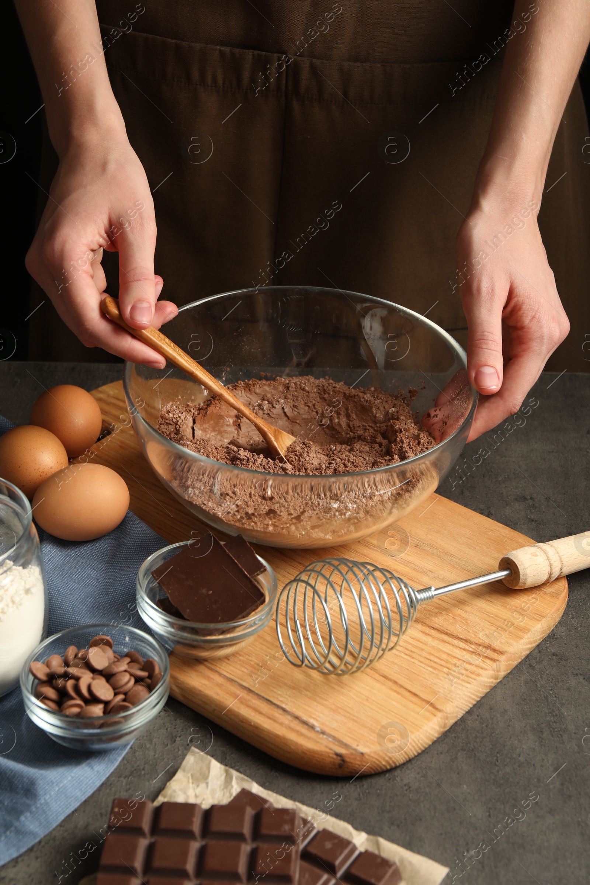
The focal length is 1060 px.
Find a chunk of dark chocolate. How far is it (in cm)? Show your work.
Position in the image: (209, 584)
Edges: (162, 563), (259, 606)
Span in pixels = √((259 - 162)² + (606 - 563)²) = 106 px
Real span ≈ 6.6 cm
Depth = focal length × real span / span in pixels = 1060 × 6.6 / 106 = 66.0 cm
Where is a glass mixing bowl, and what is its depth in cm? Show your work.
Position in the image: (293, 352)
Edges: (134, 421), (476, 395)
Span in pixels = √((476 - 134)² + (421 - 395)²) = 343 px
Real span ≈ 26.1 cm
Depth = focal length × real span / span in pixels = 1060 × 26.1 / 343 = 80.7 cm
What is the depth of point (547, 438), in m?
0.88
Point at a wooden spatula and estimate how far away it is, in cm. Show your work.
Position in the image: (200, 376)
Edges: (103, 298), (288, 445)
Span in pixels = √((288 - 103)² + (445 - 298)²) = 236 px
Real span ≈ 16.7 cm
Depth = focal length × real span / span in pixels = 1060 × 16.7 / 236 = 75.0 cm
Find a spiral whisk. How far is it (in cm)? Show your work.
Position in the image: (350, 614)
Edges: (278, 632), (509, 572)
Span in pixels = √((509 - 278)² + (632 - 572)²) = 239 px
Real span ≈ 15.3 cm
Depth = focal length × real span / span in pixels = 1060 × 15.3 / 239 = 67.9 cm
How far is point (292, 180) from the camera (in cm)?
93.4
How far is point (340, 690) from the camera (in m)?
0.64
